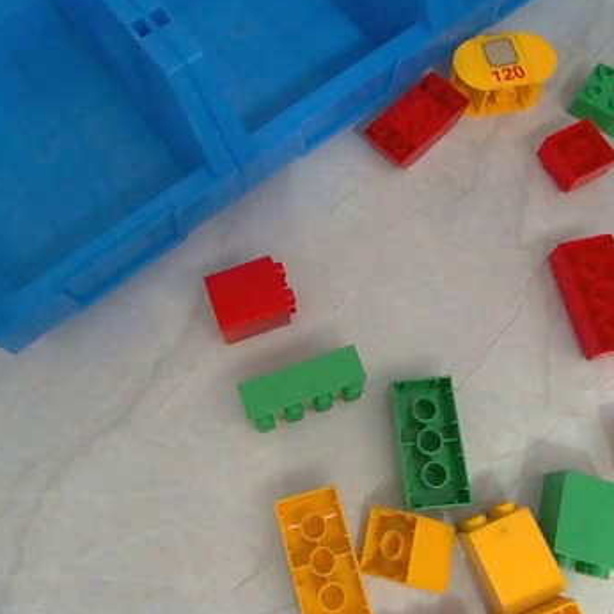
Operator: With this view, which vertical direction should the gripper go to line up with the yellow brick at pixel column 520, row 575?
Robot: down
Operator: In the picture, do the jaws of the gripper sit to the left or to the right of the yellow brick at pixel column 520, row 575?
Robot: left
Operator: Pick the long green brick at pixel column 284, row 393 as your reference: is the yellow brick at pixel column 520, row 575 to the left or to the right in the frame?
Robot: right
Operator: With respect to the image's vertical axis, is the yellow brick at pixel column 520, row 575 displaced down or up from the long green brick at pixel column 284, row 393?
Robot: down
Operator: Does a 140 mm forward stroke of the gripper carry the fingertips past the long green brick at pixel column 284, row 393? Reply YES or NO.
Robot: NO
